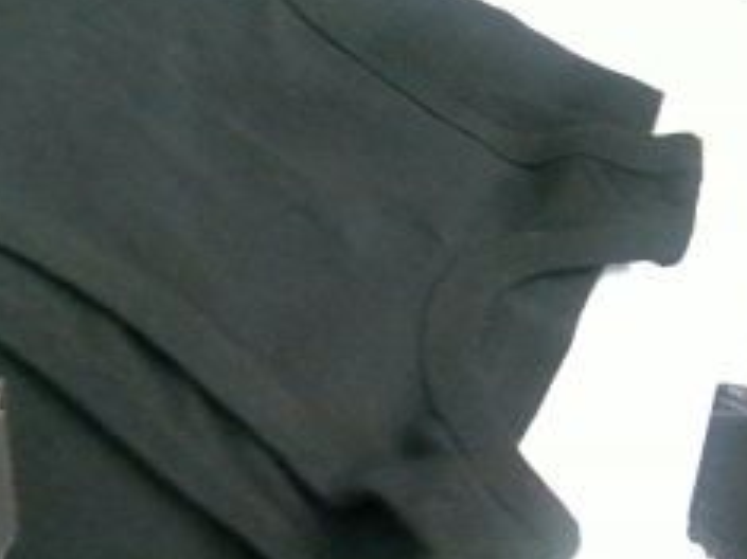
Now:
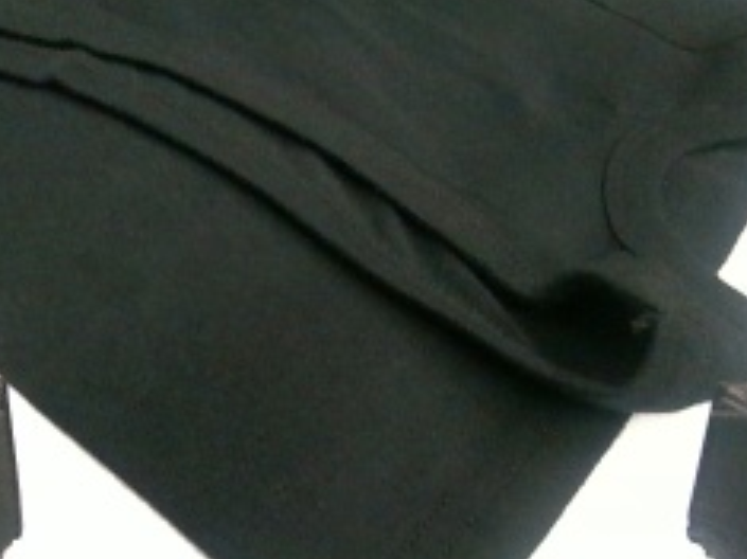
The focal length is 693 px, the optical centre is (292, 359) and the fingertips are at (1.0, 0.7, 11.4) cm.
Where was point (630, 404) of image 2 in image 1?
out of view
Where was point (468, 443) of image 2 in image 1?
out of view
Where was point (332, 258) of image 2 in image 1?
[122, 454]
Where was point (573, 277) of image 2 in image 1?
[362, 494]
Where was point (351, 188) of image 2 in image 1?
[149, 361]
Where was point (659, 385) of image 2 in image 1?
out of view
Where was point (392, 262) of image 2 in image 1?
[188, 454]
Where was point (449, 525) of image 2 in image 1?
out of view
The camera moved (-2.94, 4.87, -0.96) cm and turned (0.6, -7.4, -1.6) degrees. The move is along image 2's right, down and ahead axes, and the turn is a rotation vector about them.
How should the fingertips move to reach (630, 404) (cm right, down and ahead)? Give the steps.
In image 1: out of view, so can't triangulate
Depth by eye ≈ 15.1 cm
Right of the camera = (x − centre x) × depth / focal length = (630 − 292) × 15.1 / 693 = 7.4 cm
Down from the camera = (y − centre y) × depth / focal length = (404 − 359) × 15.1 / 693 = 1.0 cm
Offset = (right, down, depth) − fingertips = (7.4, 1.0, 15.1) − (1.0, 0.7, 11.4) = (6.4, 0.3, 3.7) cm
Between the fingers? no
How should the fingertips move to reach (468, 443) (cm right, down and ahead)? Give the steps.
In image 1: out of view, so can't triangulate
Depth by eye ≈ 15.0 cm
Right of the camera = (x − centre x) × depth / focal length = (468 − 292) × 15.0 / 693 = 3.8 cm
Down from the camera = (y − centre y) × depth / focal length = (443 − 359) × 15.0 / 693 = 1.8 cm
Offset = (right, down, depth) − fingertips = (3.8, 1.8, 15.0) − (1.0, 0.7, 11.4) = (2.8, 1.1, 3.6) cm
Between the fingers? no
